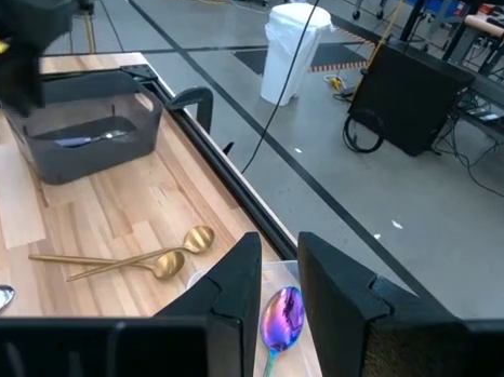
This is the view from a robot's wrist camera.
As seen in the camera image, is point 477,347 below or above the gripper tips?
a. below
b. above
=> a
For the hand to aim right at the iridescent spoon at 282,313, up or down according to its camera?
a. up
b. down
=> b
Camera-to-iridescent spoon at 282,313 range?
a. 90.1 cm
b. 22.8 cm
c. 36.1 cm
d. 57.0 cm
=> c
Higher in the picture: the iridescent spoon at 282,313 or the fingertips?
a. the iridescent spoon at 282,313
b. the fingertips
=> b
